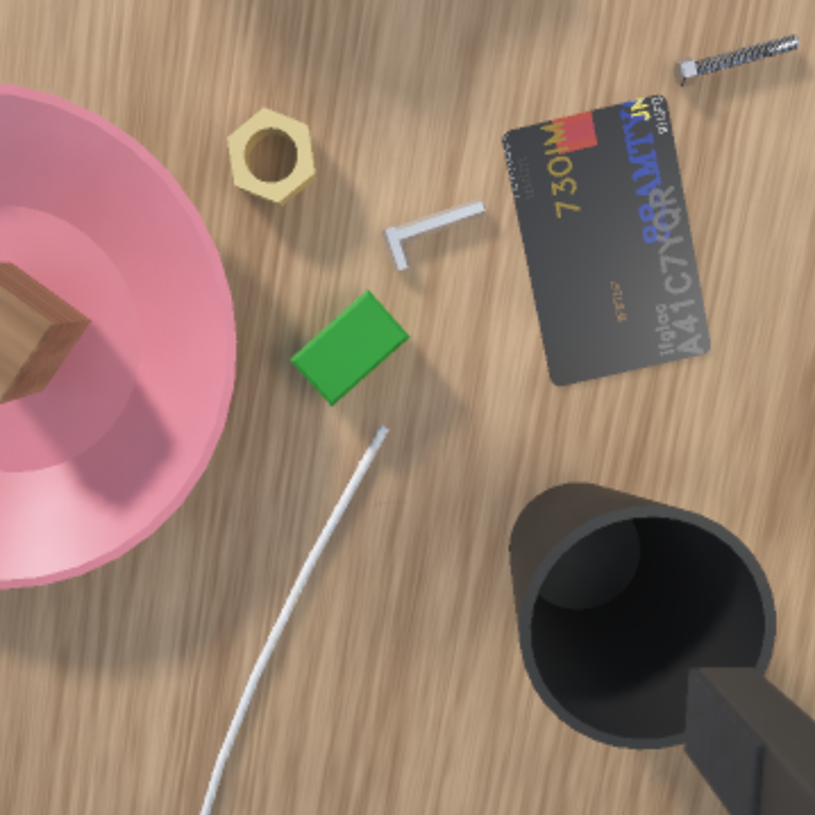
[request] Please report the distance between the lens and the bolt located at x=720, y=62. In m, please. Format: JSON
[reply] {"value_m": 0.282}
[request] How far should you strafe to line up with the block located at x=350, y=348 (m)? Format: JSON Positive means right.
[reply] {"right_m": 0.006}
[request] Along the gripper's forward direction, how far do the fingertips have left to the hex key (m)? Format: JSON
[reply] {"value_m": 0.198}
